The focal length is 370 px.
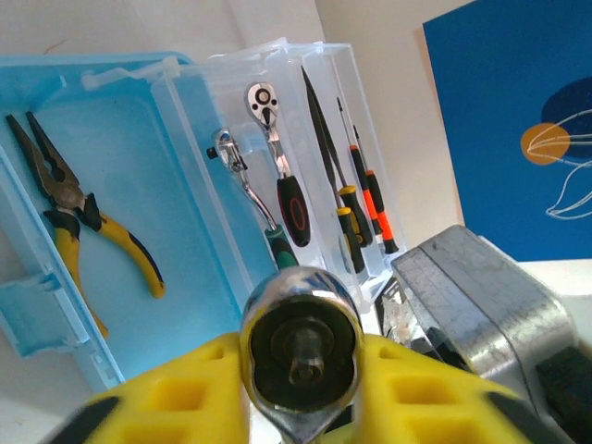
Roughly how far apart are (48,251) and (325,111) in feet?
0.78

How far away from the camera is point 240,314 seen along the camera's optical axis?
365 mm

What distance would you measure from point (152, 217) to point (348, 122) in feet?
0.65

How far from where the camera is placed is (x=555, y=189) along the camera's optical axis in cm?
55.2

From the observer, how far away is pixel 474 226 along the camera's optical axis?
636mm

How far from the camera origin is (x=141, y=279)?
0.958ft

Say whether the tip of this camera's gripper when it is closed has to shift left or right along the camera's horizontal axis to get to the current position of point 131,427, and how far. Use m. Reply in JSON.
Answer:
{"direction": "left", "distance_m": 0.028}

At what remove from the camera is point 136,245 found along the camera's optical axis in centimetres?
28.2

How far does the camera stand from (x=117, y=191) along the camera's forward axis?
28.6 cm

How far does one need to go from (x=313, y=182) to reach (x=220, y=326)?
163 millimetres

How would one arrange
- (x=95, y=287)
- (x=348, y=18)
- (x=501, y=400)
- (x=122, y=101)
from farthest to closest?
(x=348, y=18) → (x=122, y=101) → (x=95, y=287) → (x=501, y=400)

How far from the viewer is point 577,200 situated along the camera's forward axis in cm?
54.1

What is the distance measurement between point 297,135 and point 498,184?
43.1 centimetres

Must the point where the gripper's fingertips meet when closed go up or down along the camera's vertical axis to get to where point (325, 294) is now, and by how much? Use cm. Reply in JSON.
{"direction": "up", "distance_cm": 1.8}

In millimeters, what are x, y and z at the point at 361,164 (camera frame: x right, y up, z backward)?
(63, 56, -356)

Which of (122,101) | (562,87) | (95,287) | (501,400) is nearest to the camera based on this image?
(501,400)

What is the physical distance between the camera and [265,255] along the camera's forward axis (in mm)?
294

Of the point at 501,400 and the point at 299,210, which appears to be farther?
the point at 299,210

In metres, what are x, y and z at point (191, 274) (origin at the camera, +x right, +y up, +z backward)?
(-0.095, -0.048, -0.331)

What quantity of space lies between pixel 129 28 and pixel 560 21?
0.54m

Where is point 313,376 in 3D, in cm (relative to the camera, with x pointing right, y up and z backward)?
(0.4, -3.6, -8.4)

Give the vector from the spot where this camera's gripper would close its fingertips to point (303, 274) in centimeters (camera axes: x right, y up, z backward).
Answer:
(0.0, 2.1, -0.1)

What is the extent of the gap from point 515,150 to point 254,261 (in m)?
0.49

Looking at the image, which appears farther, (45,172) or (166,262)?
(166,262)

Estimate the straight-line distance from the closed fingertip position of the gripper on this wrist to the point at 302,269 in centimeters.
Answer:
2.2

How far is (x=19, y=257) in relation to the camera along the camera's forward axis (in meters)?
0.23

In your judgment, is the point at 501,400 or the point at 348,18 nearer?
the point at 501,400
